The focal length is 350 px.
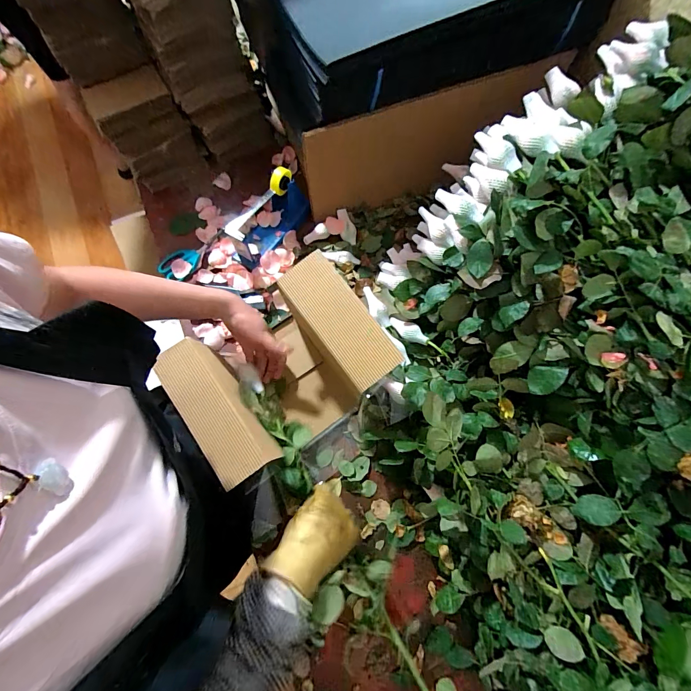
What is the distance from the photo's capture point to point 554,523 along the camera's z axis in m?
0.488

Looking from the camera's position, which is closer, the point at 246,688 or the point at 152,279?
the point at 246,688

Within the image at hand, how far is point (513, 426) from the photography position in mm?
526

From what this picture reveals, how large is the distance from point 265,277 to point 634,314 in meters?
0.600

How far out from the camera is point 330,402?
2.120 ft

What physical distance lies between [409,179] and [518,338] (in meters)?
0.445

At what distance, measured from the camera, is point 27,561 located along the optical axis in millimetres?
180

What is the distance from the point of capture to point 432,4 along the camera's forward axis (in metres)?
0.524

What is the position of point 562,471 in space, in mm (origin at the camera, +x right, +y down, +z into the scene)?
(310, 180, 497)

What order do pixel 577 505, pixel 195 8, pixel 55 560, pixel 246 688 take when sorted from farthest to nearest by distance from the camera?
pixel 195 8, pixel 577 505, pixel 246 688, pixel 55 560

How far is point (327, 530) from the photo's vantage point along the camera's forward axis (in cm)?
45.8

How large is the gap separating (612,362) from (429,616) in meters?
0.484

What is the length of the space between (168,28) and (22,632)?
0.762 m

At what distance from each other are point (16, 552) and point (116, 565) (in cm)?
5.5

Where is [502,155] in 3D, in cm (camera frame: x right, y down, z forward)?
(22.2, -26.9, 49.2)

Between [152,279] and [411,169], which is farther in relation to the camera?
[411,169]

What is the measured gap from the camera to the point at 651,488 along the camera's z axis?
0.436 m

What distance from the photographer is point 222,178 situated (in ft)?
2.607

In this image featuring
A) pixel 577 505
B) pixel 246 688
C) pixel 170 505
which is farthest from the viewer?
pixel 577 505

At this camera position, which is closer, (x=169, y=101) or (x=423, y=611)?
(x=423, y=611)

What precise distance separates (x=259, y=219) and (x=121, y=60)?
1.092 feet

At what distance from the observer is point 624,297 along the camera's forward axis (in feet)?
1.359

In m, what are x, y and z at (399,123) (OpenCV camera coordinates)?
(0.099, -0.406, 0.638)
